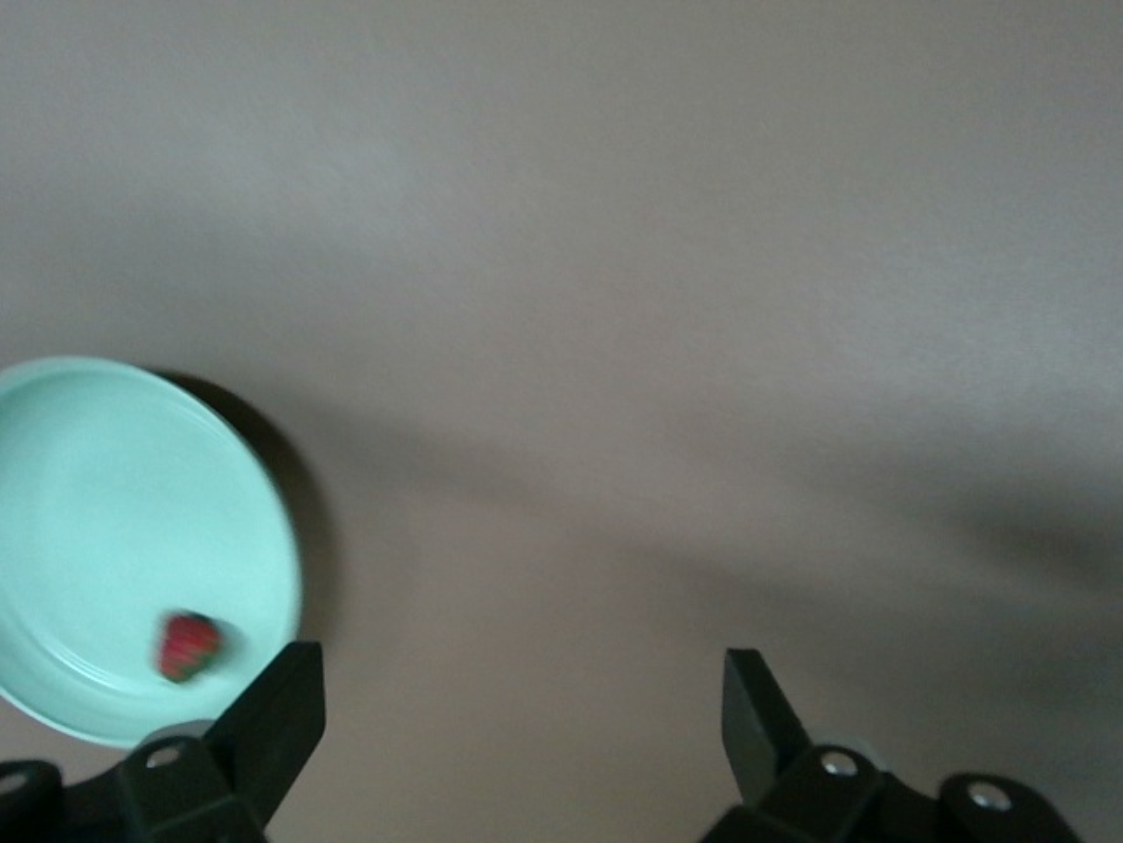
Query: Would a 67 mm gap between the fingers be too small for the red strawberry located at (x=193, y=640)? (Y/N)
Result: N
Query: Which direction must the red strawberry located at (x=193, y=640) be moved, horizontally, to be centred in the photograph?
Result: right
Query: Tell me the move, in the camera's own directions (left/right, up/down, forward/back), that brings the mint-green plate located at (x=143, y=513) to where the red strawberry located at (x=193, y=640) is.
Result: 29 mm right, 64 mm down and 6 mm back
